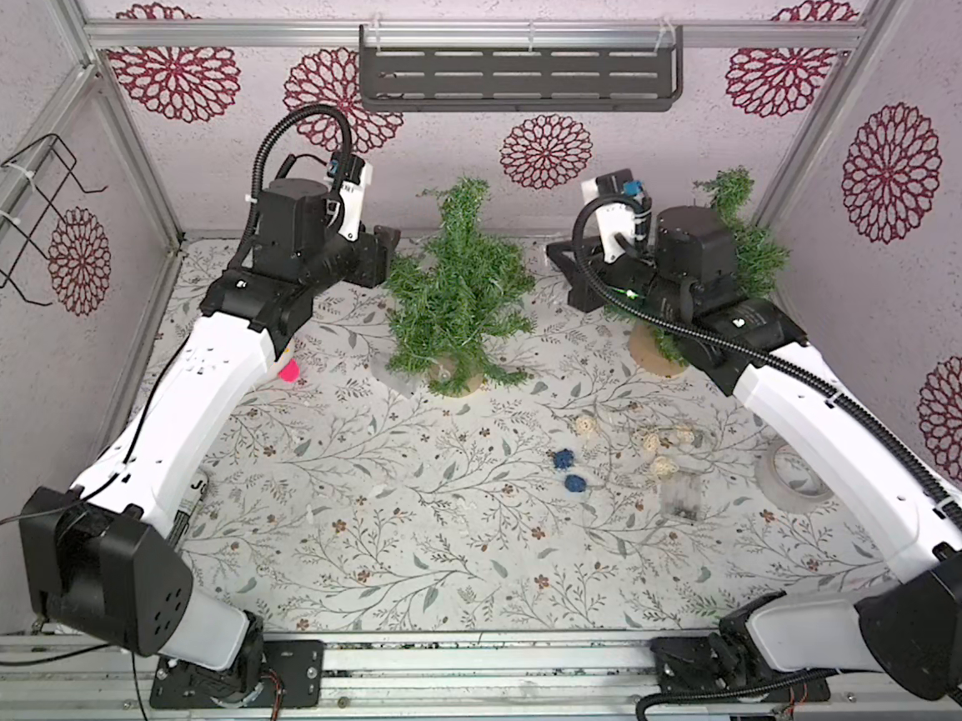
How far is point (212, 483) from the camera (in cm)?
91.0
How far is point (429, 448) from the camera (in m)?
0.952
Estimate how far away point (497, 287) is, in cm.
83.2
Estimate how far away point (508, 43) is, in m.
0.953
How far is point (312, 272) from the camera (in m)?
0.628
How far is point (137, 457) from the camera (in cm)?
44.8
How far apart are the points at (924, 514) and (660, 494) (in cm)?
49.6
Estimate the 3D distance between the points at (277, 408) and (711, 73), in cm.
89.3
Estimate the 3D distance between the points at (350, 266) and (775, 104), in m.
0.833
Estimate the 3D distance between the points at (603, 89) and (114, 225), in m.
0.840
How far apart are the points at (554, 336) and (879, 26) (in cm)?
67.5
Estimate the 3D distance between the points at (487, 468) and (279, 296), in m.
0.506
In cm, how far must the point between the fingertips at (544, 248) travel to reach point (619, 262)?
11.4
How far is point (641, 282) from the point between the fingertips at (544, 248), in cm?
14.8
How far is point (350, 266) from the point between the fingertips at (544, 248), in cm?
23.4
